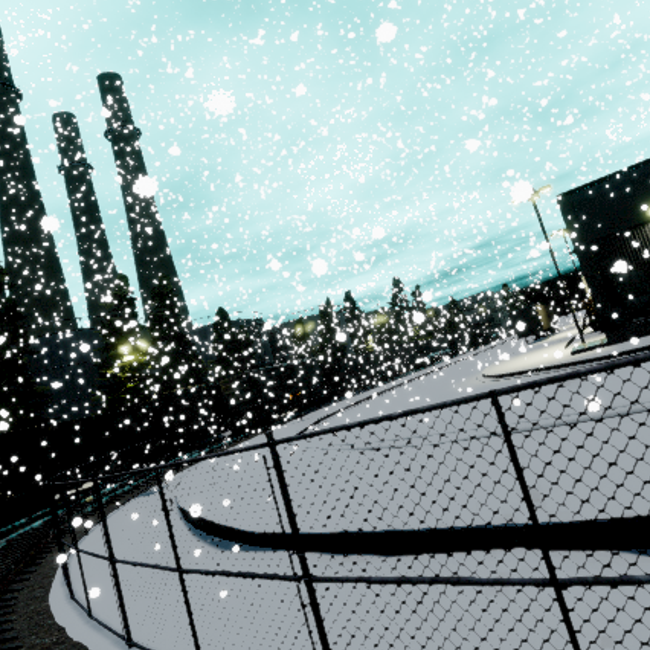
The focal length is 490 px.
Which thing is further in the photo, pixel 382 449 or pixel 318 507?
pixel 382 449

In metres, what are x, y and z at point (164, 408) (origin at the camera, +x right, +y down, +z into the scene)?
(-11.83, 6.18, 38.16)

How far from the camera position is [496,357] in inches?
1818

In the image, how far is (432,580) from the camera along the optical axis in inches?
120

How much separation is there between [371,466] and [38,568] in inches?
343

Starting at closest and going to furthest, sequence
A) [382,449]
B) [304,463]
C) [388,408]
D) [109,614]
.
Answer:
[109,614] < [382,449] < [304,463] < [388,408]

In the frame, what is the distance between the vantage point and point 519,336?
4694cm

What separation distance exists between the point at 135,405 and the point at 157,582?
36124mm

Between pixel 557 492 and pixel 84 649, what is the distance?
656 cm

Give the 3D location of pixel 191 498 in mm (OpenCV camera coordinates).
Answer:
(-4125, 5458, 16163)

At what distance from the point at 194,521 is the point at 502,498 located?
345 inches

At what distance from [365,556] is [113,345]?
39.6 metres

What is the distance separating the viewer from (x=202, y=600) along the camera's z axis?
727 centimetres

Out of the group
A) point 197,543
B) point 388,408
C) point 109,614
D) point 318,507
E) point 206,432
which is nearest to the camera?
point 109,614

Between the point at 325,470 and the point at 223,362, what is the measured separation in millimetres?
46375

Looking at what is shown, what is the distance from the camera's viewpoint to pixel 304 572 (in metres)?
3.76

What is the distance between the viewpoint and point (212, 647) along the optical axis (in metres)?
5.69

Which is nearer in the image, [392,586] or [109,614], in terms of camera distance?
[392,586]

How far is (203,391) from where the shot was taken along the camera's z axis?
4164 centimetres

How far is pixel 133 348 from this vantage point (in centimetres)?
4236

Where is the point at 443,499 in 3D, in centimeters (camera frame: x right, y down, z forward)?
(187, 271, 757)

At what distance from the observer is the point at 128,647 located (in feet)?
21.2
